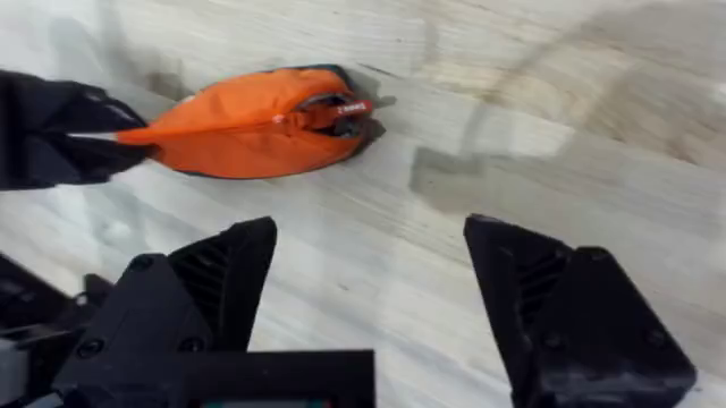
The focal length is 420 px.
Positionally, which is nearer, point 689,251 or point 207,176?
point 689,251

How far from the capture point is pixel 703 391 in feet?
0.990

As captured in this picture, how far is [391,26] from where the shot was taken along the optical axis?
329mm

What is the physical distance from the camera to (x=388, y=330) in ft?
1.330

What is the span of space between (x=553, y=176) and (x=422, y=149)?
0.102 m

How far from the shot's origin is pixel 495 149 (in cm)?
32.0

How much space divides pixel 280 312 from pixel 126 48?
0.335 m

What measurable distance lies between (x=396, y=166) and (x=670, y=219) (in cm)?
20.2

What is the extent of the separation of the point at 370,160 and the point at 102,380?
11.29 inches

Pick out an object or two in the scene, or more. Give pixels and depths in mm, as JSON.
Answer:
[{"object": "bag", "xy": [245, 135], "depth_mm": 312}]

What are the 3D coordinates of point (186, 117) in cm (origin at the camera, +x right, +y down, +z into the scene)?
(-14.2, -6.4, 32.6)

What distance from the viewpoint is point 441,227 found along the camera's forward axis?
35.5 centimetres

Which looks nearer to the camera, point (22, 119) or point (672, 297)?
point (672, 297)

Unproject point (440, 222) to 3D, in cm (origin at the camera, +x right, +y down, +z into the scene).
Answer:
(6.2, 2.1, 35.4)

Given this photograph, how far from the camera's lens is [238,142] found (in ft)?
1.054

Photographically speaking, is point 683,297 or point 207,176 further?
point 207,176

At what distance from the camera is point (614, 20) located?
269 millimetres

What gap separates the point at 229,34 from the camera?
39.2 centimetres
